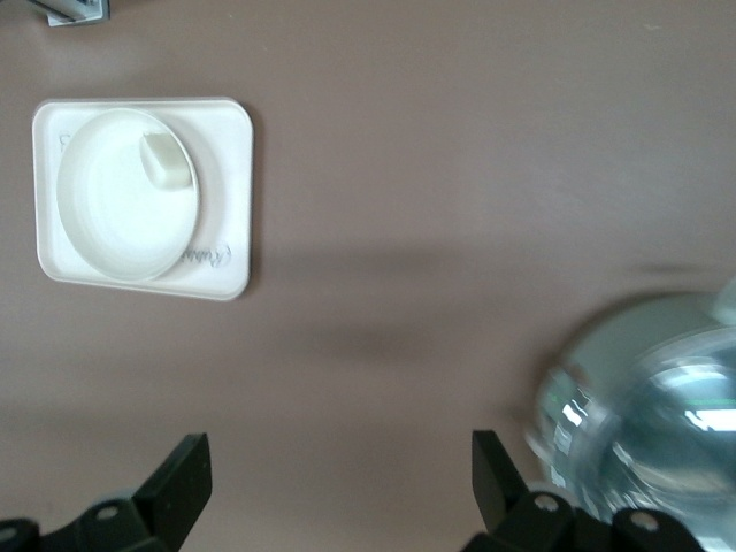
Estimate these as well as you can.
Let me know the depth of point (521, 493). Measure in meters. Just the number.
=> 0.111
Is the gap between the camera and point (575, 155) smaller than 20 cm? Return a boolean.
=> False
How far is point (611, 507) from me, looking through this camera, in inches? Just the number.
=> 13.2
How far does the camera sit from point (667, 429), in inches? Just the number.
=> 14.3
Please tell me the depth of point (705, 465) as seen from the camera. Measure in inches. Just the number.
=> 13.8
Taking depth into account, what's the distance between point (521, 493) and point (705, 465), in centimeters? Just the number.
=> 34.5
